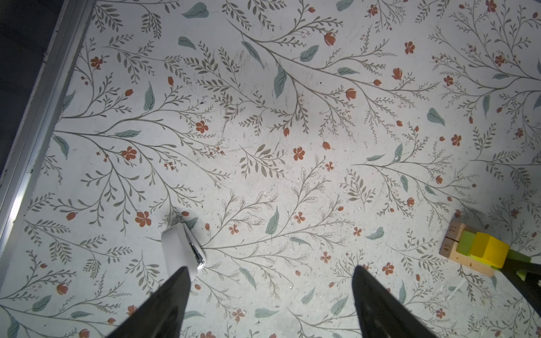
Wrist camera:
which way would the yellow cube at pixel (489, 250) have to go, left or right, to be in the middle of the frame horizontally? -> Left
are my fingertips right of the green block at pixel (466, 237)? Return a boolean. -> False
